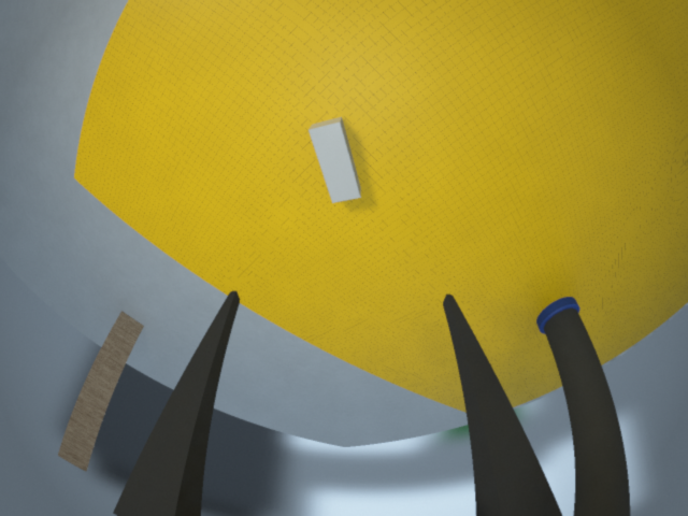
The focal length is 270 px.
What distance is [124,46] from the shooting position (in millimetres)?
153

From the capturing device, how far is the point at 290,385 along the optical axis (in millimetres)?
2462

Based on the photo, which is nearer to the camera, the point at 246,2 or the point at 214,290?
the point at 246,2

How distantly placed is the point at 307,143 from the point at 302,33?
10.4cm

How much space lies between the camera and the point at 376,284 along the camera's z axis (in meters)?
0.358

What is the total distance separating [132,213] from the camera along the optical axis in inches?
11.70

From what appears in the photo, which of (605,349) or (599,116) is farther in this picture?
(605,349)

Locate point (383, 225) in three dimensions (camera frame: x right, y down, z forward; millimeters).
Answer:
(43, -36, 295)

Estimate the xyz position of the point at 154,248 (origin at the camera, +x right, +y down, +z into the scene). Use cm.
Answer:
(-112.2, -5.4, 134.0)

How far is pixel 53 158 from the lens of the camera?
89.6cm

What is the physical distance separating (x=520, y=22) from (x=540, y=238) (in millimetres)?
256

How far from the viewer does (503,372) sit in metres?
0.551

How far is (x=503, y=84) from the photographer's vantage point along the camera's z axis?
0.181 meters

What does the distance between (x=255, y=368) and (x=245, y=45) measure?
8.212ft

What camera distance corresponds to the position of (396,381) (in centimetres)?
57.0

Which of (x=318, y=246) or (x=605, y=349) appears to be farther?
(x=605, y=349)

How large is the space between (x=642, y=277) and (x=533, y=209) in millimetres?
418
